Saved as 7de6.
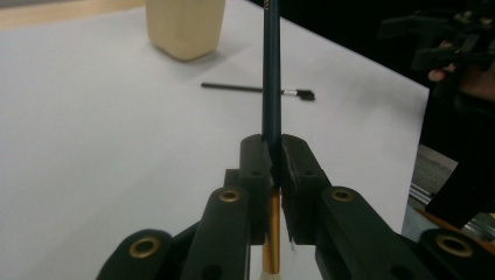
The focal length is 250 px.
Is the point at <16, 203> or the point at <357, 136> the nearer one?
the point at <16, 203>

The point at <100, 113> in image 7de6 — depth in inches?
9.9 inches

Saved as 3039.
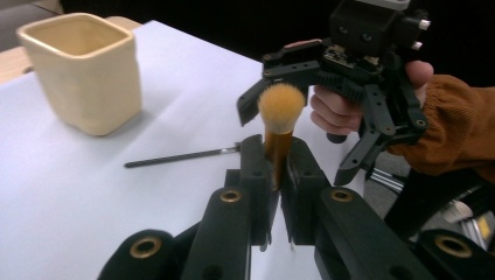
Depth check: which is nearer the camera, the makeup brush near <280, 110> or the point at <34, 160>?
the makeup brush near <280, 110>

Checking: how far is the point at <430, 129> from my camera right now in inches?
10.5 inches

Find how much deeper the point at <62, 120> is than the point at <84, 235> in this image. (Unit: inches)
3.3 inches

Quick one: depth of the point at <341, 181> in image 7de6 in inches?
10.6 inches

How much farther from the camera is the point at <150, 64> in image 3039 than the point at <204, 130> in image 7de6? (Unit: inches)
6.4 inches

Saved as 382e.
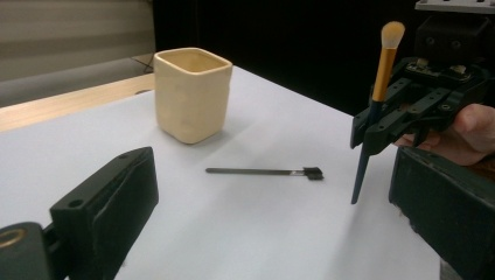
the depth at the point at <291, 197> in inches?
12.3 inches

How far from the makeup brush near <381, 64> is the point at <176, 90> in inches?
8.9 inches

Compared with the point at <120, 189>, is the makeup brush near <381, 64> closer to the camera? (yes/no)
no

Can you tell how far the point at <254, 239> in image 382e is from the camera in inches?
10.1 inches

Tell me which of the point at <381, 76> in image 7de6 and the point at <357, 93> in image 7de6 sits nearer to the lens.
the point at <357, 93> in image 7de6

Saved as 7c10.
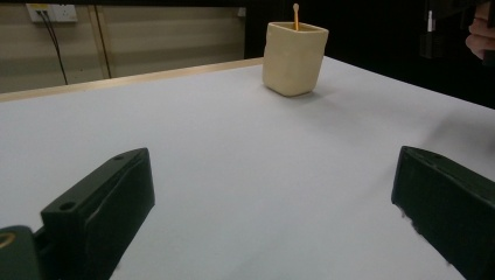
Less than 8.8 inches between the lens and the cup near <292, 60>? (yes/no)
no

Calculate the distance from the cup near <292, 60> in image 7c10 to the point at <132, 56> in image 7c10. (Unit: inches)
50.5 inches

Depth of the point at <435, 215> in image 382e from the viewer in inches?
2.8 inches

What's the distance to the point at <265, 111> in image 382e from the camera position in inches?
18.9 inches

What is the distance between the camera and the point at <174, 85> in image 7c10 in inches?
17.3 inches

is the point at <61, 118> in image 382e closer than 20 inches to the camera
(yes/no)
yes

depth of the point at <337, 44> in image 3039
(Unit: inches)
8.6 inches

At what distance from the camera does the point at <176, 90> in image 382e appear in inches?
12.1 inches

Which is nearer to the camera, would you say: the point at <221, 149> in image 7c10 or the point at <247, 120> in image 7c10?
the point at <221, 149> in image 7c10

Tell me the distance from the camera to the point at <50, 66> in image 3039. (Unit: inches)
9.4 inches

